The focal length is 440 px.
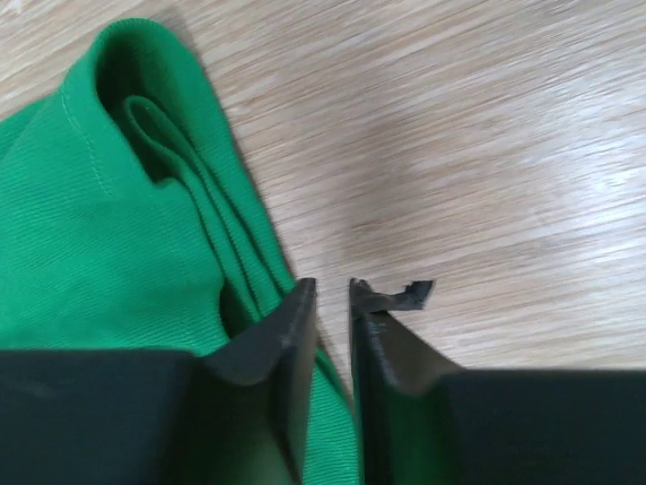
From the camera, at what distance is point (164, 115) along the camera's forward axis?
162 millimetres

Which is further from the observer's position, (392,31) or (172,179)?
(172,179)

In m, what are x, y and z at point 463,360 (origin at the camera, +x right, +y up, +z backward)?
(0.053, -0.045, -0.166)

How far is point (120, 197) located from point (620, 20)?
0.552ft

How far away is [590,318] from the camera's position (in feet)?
0.486

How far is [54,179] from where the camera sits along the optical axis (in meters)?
0.160

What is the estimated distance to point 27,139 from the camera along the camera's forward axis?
0.523 ft

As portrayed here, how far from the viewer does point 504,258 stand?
15.0 centimetres

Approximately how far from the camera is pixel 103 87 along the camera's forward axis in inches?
6.06

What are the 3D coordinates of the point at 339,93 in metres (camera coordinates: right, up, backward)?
(0.006, 0.050, -0.149)

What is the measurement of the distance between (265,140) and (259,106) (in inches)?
0.47

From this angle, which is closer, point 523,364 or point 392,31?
point 392,31

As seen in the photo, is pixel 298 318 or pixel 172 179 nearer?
pixel 298 318

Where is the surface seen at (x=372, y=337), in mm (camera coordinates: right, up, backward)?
(10, -19, -91)

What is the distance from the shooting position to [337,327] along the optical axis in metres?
0.177

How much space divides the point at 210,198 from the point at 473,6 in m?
0.111

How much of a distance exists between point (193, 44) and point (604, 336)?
0.581ft

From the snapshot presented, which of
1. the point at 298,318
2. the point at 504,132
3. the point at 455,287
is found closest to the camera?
the point at 298,318

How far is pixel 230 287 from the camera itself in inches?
6.93

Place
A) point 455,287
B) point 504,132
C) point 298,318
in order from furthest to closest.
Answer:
1. point 455,287
2. point 504,132
3. point 298,318

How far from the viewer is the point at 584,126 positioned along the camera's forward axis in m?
0.131

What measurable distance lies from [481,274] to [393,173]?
0.047 meters

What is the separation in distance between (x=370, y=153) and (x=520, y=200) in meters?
0.052
